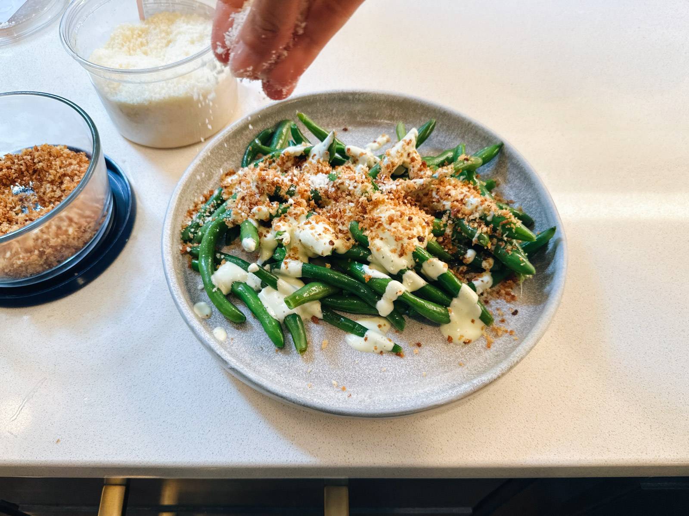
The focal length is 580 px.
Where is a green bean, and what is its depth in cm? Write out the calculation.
Position in the image: (344, 285)
Edge pixels: (271, 263), (404, 318)
Span in the image = √((404 − 271)² + (318 − 263)²) = 144 px
True span ≈ 9.4 cm
Depth = focal length × true span ÷ span in the image = 580 × 9.4 ÷ 144 = 37.9 cm
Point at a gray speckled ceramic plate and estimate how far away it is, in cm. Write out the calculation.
Position in the image: (342, 359)
Edge pixels: (162, 243), (557, 306)
Span in the image = √((557 − 162)² + (306 − 243)²) = 400 px
True span ≈ 25.8 cm
Depth = focal length × true span ÷ span in the image = 580 × 25.8 ÷ 400 = 37.4 cm
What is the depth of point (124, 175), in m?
0.453
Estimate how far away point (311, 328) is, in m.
0.379
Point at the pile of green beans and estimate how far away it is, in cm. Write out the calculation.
Position in the image: (354, 261)
Edge pixels: (189, 250), (553, 236)
Span in the image = √((553 − 189)² + (250 − 236)²) = 364 px
True span ≈ 24.4 cm
Depth = focal length × true span ÷ span in the image = 580 × 24.4 ÷ 364 = 38.9 cm
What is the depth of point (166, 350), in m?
0.379
